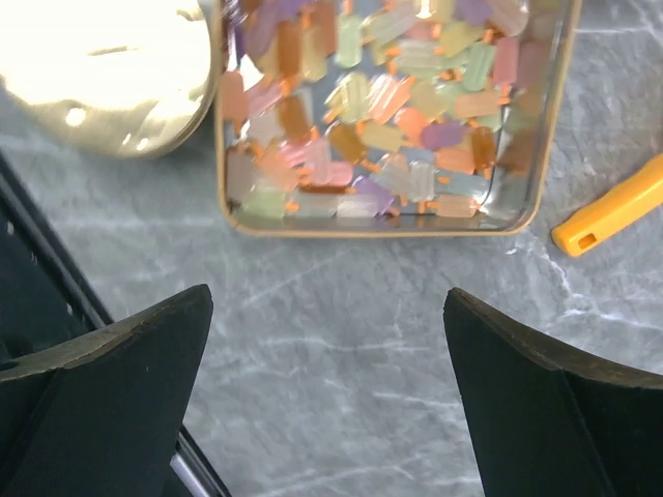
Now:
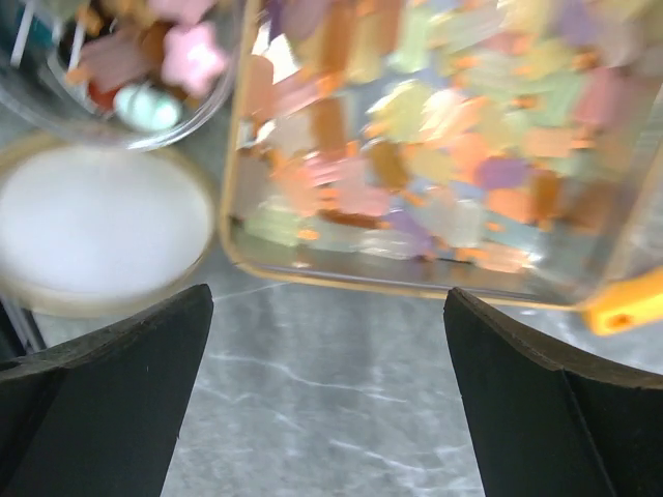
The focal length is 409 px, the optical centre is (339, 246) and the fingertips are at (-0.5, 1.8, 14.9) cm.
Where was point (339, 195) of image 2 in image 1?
[311, 171]
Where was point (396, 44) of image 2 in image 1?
[336, 46]
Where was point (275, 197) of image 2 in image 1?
[260, 180]
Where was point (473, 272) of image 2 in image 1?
[436, 221]
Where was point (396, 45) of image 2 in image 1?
[336, 46]
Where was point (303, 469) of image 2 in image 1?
[358, 422]
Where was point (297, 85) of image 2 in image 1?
[263, 90]
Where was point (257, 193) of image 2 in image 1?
[246, 180]
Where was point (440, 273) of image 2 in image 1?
[408, 224]
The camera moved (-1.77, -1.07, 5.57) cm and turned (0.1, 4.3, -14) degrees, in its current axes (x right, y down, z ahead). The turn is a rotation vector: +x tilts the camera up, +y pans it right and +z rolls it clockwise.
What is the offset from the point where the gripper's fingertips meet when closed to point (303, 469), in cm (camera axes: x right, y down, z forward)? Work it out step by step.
Same point in image 1: (358, 422)
Lens distortion: small
Without the rotation = (358, 422) rotated by (-0.1, -4.3, 14) degrees = (284, 419)
Parallax in y = 419 - 469 = -50 px
Pixels from centre = 419 - 246 = 173 px
Depth = (focal length * move down - pixels from centre * move ahead) / parallax = (409 * (-1.07) - 173 * 5.57) / (-50) = (-437.63 - 963.61) / (-50) = -1401.24 / (-50) = 28.0 cm
Right of the camera = (x - centre x) * depth / focal length = (303 - 339) * 28.0 / 409 = -2.5 cm
Down from the camera = (y - centre y) * depth / focal length = (469 - 246) * 28.0 / 409 = 15.3 cm
From the fingertips = (right, down, depth) - fingertips = (-2.5, 15.3, 28.0) - (-0.5, 1.8, 14.9) = (-2.0, 13.5, 13.1) cm
Would closing now pinch that exact spot? no
